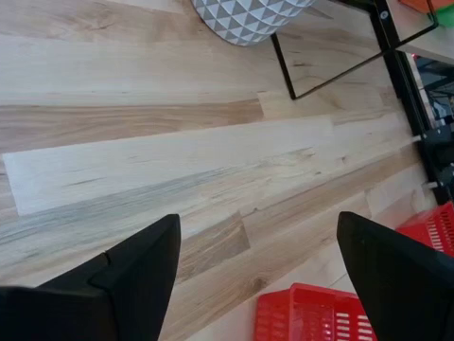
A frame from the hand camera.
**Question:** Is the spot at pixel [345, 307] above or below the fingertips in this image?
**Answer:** Below.

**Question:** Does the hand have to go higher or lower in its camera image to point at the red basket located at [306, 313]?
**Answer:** Down.

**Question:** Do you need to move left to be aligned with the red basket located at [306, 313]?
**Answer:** No.

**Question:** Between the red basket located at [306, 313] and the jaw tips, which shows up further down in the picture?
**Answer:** The red basket located at [306, 313].

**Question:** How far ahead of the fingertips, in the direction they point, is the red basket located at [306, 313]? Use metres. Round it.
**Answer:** ~0.18 m.

